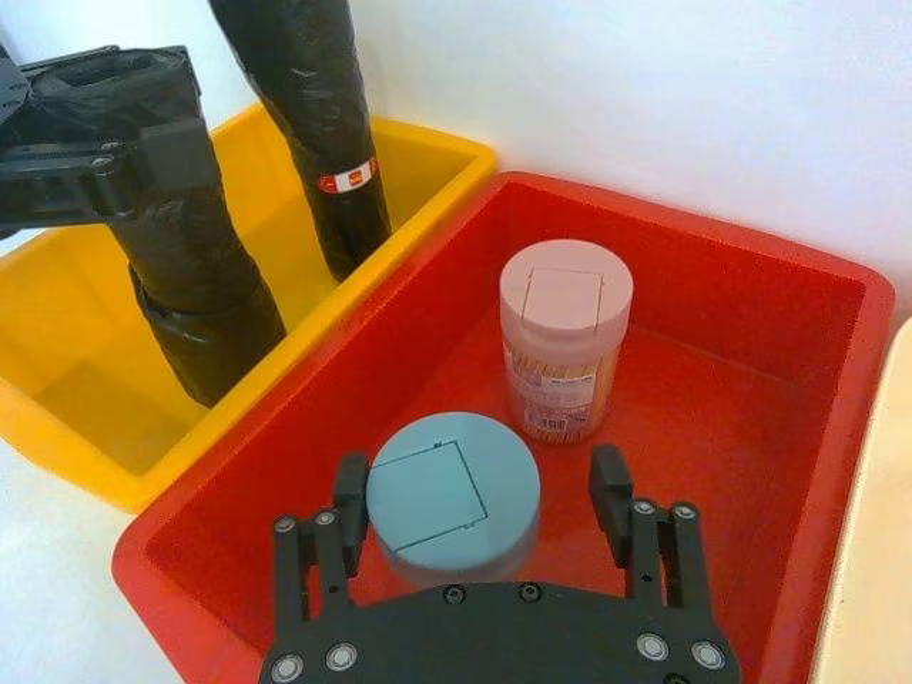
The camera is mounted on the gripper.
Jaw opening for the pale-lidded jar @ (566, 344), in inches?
1.8 in

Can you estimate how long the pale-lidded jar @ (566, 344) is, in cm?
8.8 cm

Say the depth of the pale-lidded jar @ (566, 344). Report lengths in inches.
7.9 in

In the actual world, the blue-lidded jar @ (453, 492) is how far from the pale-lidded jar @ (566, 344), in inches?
3.0 in

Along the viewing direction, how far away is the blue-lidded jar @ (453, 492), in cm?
14.7 cm

